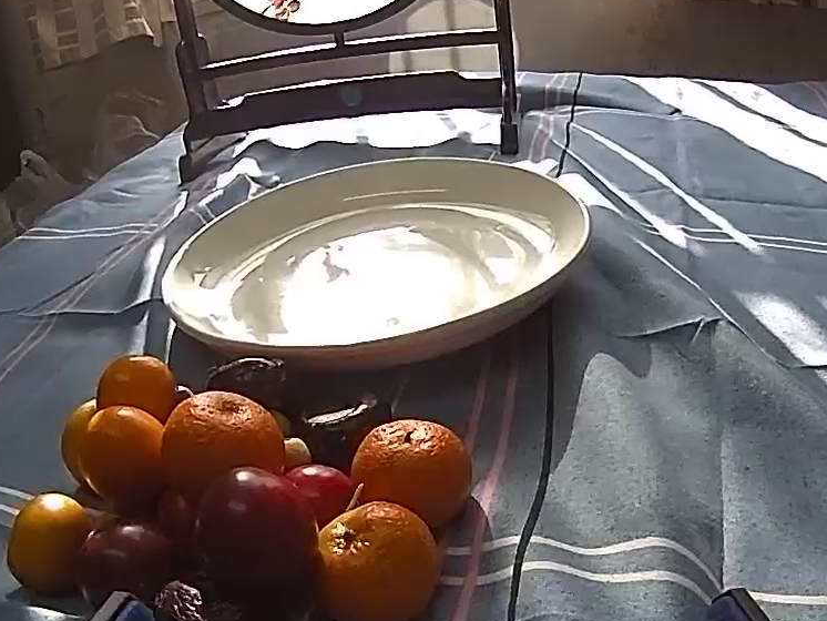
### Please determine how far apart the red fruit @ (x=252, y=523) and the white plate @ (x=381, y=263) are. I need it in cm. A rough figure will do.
about 26 centimeters

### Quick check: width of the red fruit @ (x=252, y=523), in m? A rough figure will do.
about 0.04 meters

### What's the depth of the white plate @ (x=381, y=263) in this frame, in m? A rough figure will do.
about 0.42 meters

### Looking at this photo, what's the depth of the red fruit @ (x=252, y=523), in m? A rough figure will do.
about 0.20 meters

